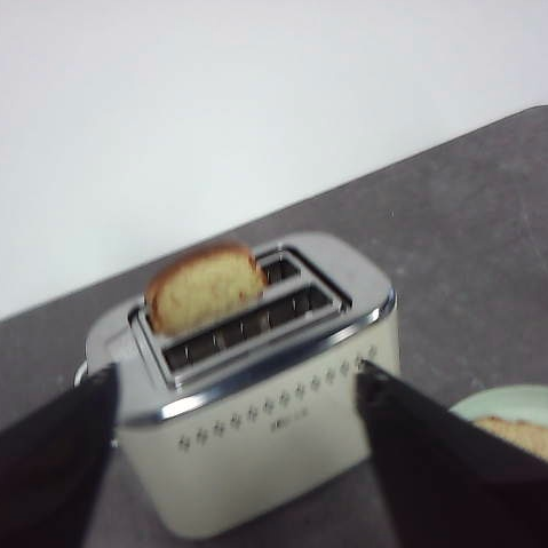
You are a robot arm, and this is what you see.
Q: quick check: the toaster at column 264, row 458 left or right of the tool tip
A: right
Q: The toaster at column 264, row 458 — depth? Give it in centimeters.
A: 41.7
Q: Looking at the wrist feed, should the fingers be moved up or down to point at the toaster at column 264, row 458?
A: down
